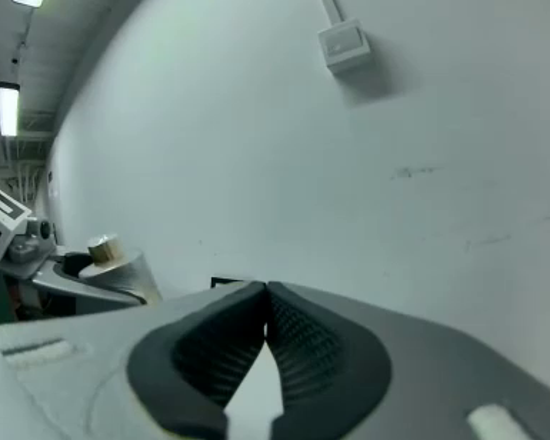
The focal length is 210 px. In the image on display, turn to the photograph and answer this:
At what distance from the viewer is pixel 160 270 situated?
79.8 cm

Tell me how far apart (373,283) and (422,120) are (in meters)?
0.328

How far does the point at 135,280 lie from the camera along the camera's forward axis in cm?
17.0

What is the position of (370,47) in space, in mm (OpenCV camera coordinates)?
(199, -333, 324)

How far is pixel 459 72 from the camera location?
265 millimetres

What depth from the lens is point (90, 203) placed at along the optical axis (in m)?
1.158

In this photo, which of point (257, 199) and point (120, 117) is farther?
point (120, 117)

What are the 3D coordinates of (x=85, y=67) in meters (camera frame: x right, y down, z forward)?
(-1.549, -1.139, 1.092)

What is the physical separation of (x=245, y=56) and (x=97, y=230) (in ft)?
4.430

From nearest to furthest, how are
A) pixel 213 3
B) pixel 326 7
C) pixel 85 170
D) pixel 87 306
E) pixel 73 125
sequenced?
pixel 87 306 < pixel 326 7 < pixel 213 3 < pixel 85 170 < pixel 73 125

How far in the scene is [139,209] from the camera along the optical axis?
80.9 centimetres

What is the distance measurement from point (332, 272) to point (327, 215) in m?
0.125

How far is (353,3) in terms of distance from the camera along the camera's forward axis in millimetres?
308

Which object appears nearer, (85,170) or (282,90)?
(282,90)

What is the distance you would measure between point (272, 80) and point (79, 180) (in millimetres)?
1694

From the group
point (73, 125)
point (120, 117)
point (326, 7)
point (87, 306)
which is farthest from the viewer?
point (73, 125)

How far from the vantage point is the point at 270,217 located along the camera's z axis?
510 millimetres

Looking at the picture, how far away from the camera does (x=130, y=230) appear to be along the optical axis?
2.895ft

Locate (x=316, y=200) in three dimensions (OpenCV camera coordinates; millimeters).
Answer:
(87, -39, 449)

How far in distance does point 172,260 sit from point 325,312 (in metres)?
0.773

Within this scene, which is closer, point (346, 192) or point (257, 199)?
point (346, 192)

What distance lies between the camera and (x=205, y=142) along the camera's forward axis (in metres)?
0.569

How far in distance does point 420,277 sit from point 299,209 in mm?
282
